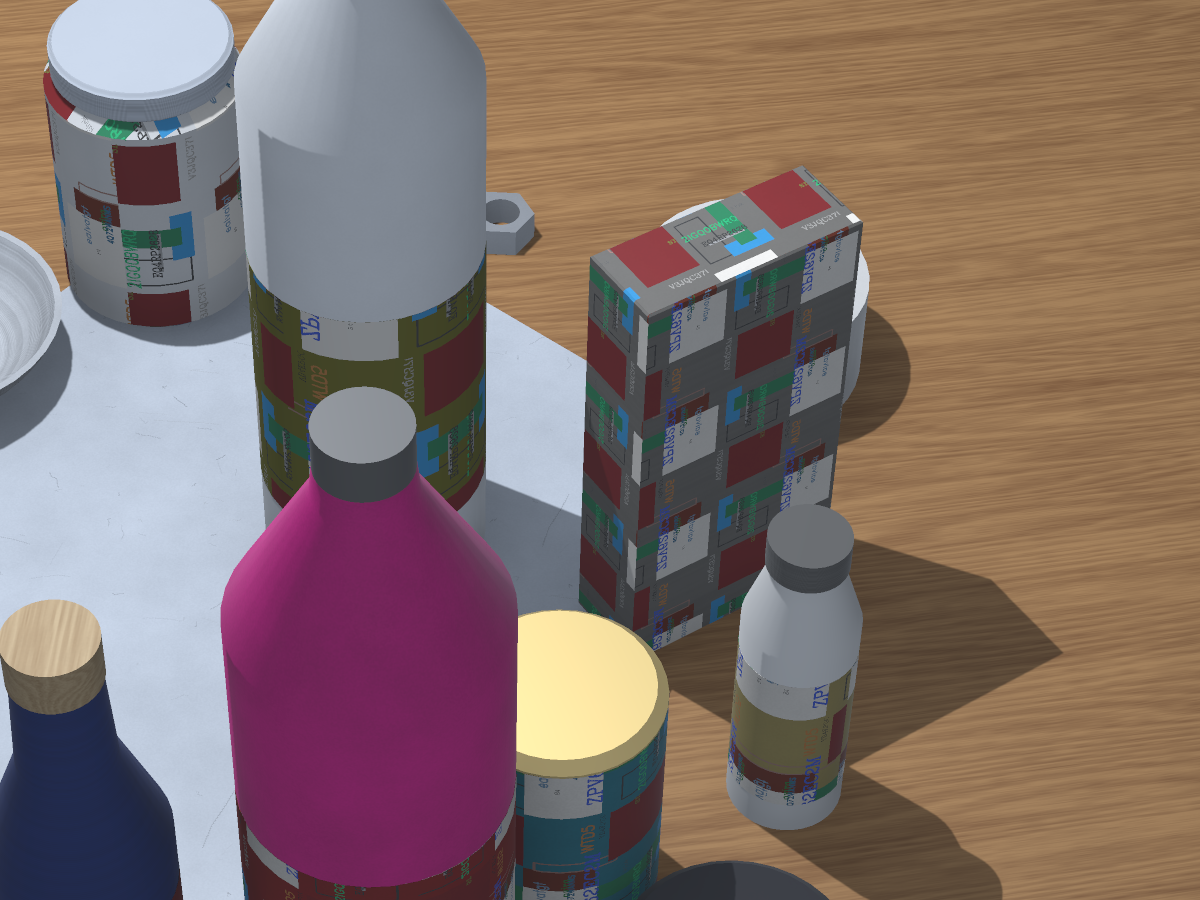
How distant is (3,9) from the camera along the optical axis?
4.972 feet

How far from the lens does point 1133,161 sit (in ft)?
4.79

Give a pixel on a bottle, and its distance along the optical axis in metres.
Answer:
(795, 673), 1.128 metres

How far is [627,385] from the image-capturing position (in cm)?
114.8

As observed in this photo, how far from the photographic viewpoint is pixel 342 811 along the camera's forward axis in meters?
0.95

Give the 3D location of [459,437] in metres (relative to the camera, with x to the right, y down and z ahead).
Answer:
(-0.053, -0.005, 1.216)

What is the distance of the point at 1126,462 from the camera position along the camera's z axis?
1329mm

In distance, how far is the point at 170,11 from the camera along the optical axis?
1311mm

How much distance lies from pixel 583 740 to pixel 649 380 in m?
0.14

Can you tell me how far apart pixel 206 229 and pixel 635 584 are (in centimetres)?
25.5

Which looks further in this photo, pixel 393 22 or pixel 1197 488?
pixel 1197 488

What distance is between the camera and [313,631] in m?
0.92

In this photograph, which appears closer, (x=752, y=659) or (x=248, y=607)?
(x=248, y=607)

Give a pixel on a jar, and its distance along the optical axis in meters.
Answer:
(147,157), 1.292 meters

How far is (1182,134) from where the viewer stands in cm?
147.5

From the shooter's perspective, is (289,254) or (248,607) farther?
(289,254)

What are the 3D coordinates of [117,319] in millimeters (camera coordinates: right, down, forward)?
(-204, -55, 1360)

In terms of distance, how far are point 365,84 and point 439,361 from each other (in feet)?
0.43

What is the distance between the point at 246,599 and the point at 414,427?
81mm
